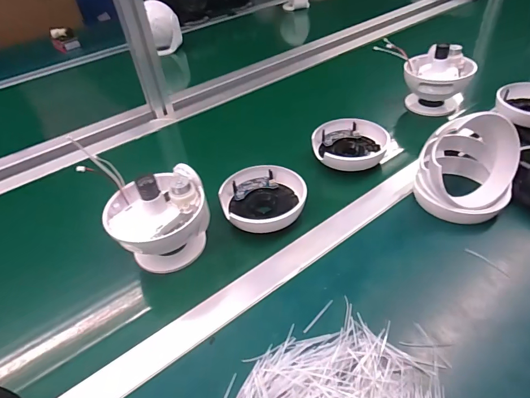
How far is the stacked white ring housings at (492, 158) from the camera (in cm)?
47.1
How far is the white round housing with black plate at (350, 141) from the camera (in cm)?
58.8
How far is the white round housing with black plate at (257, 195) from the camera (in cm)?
50.8
